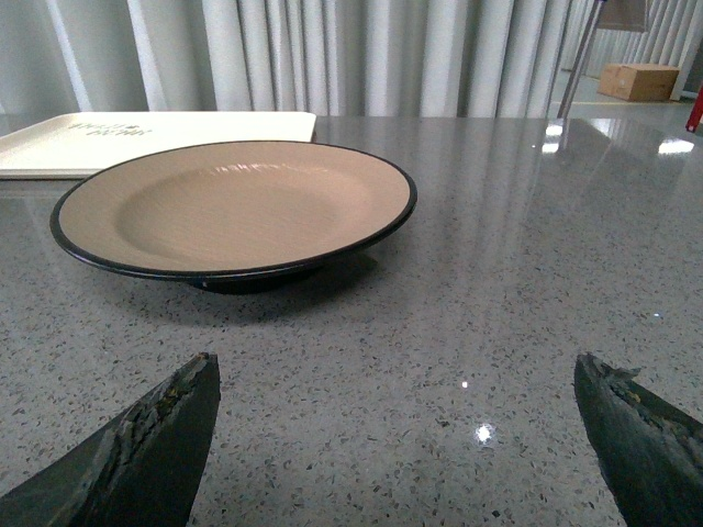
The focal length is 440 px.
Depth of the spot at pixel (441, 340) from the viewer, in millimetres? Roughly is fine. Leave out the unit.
228
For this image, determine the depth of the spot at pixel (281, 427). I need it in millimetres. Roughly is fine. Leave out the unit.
179
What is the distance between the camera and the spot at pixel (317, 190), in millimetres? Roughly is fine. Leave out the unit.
342
